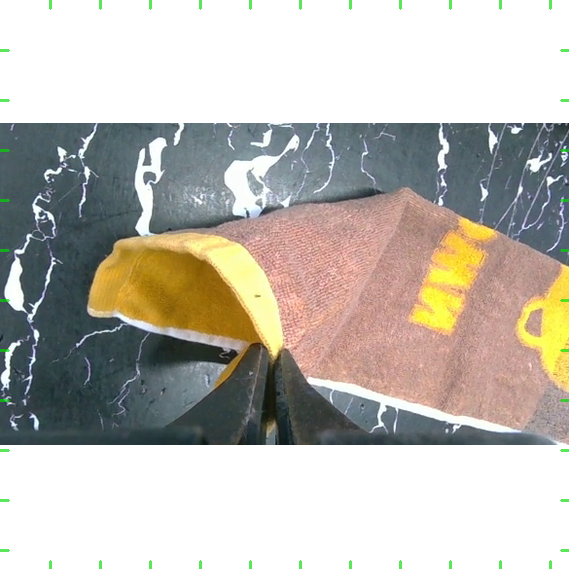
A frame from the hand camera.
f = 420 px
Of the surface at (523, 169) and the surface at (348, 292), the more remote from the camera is the surface at (523, 169).
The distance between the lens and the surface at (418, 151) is 266 mm.
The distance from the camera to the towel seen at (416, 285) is 271 mm.
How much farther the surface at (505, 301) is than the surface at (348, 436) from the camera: 262 mm.
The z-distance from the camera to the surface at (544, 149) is 296 mm.
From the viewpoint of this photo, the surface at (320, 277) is 201 mm away.
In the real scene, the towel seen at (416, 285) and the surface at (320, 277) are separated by 98 mm, point to point.
